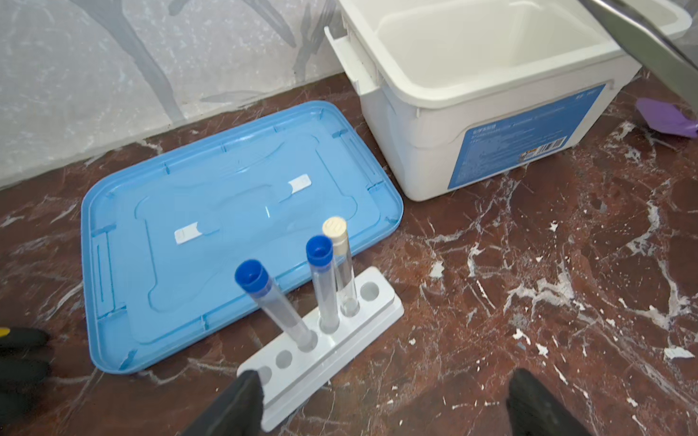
How far does the surface at (158, 160) sit from the surface at (123, 131)? [cm] Just the number. Answer: 11.9
Give the depth of the surface at (344, 251) relative to the camera. [cm] Just the number. Answer: 21.1
In the actual world, the surface at (137, 369) is how far from the surface at (465, 250)? [cm] Just the number. Answer: 34.0
